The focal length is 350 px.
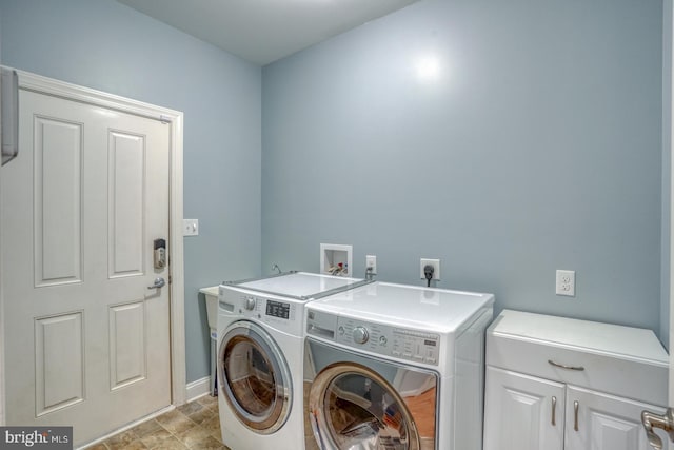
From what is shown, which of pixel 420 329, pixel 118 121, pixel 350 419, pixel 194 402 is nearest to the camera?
pixel 420 329

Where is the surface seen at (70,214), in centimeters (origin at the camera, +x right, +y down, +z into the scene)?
(-146, -6, 195)

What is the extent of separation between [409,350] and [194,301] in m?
1.82

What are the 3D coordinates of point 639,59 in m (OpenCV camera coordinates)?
(1.30, -0.71, 1.53)

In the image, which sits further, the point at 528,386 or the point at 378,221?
the point at 378,221

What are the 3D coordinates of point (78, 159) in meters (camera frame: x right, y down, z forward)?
(-1.44, -0.36, 1.97)

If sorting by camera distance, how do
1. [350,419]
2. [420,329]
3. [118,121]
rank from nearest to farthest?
[420,329], [350,419], [118,121]

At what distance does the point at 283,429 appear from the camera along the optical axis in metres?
1.63

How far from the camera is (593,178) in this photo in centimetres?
163

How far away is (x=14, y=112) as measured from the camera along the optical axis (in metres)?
0.78

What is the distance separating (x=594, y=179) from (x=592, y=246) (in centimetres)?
30

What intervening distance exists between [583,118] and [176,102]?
7.87 feet

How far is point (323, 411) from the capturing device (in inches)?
60.8

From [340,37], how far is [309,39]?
24cm

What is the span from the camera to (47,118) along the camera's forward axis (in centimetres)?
186

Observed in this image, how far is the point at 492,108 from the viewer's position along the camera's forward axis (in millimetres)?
1881

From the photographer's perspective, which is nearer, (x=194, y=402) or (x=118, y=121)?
(x=118, y=121)

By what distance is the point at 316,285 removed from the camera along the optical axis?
202cm

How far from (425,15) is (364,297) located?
5.51 ft

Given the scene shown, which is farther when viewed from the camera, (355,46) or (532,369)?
(355,46)

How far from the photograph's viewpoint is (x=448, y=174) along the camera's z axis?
6.66ft

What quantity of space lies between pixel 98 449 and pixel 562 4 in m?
3.36

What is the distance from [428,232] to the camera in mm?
2105
